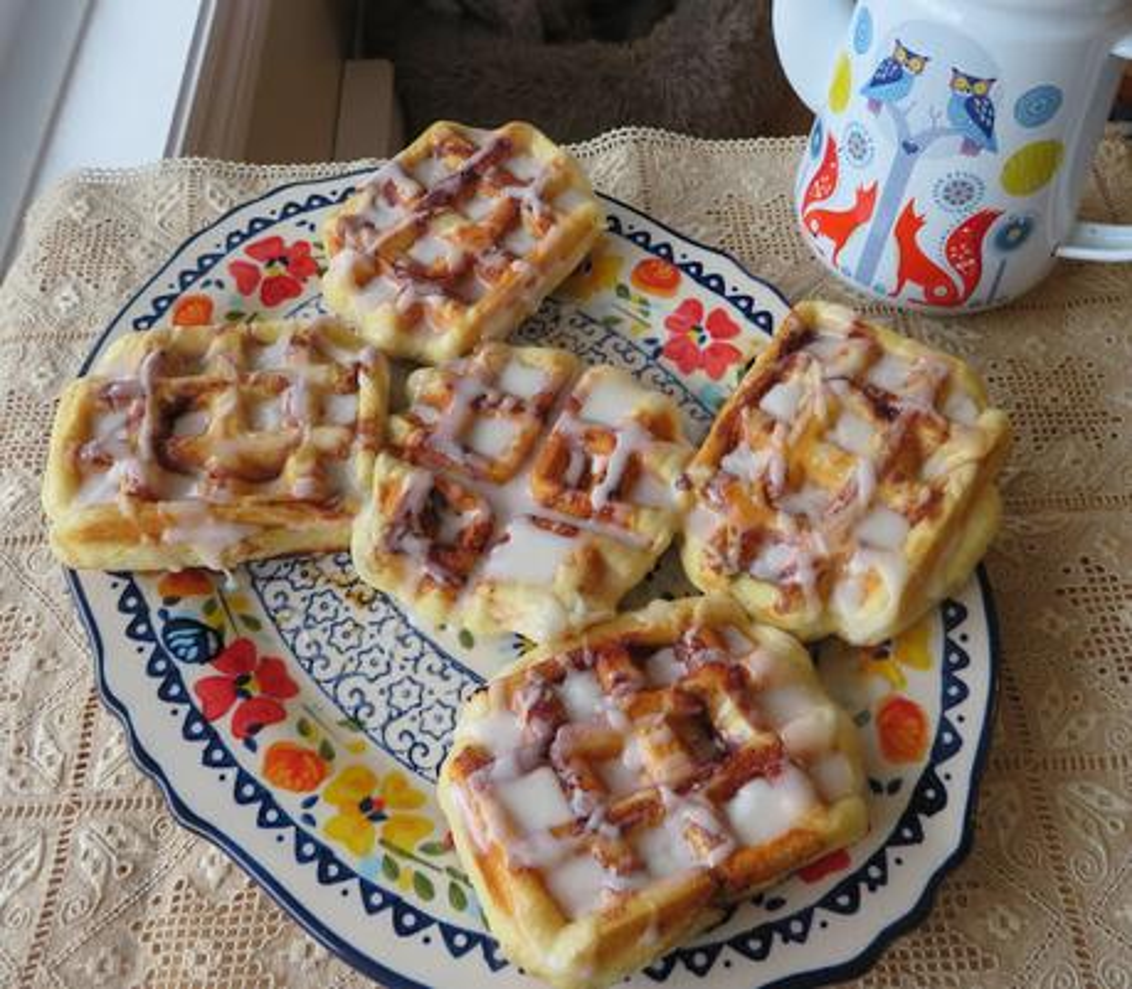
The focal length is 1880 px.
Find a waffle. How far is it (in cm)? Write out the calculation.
Pixel: (215, 445)
Endpoints: (45, 496), (385, 395)
Apparent size = √((385 − 45)² + (496 − 395)²) = 355 px
True size ≈ 10.5 cm
Distance from the camera = focal length × true size / apparent size = 1880 × 10.5 / 355 = 55.6 cm
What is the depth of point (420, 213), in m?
0.612
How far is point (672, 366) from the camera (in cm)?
60.5
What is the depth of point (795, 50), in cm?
60.0
